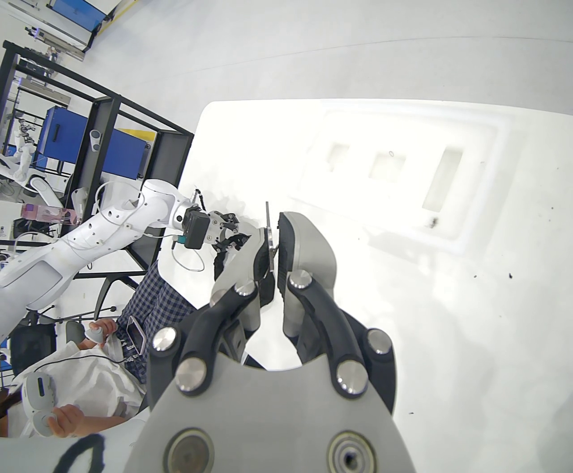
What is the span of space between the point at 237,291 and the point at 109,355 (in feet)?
3.24

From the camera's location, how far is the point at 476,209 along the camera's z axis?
284 millimetres

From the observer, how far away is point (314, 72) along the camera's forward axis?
1176 mm

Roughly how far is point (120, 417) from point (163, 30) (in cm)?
347.2

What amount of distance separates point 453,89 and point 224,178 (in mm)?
997

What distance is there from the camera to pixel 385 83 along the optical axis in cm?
96.4

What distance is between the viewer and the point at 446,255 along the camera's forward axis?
0.32 metres

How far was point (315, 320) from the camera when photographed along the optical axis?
72 millimetres

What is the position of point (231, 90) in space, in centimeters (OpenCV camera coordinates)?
(-35.5, -99.9, 153.3)

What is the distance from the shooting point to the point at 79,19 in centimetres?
318.5

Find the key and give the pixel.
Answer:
(268, 216)

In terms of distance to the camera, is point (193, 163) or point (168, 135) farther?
point (168, 135)

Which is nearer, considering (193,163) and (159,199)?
(159,199)

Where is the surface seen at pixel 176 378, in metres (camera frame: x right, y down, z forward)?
(-0.027, 0.040, 0.054)

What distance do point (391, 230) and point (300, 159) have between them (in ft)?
0.81

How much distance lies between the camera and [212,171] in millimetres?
630

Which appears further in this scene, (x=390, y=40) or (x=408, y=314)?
(x=390, y=40)

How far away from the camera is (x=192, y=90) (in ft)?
5.91
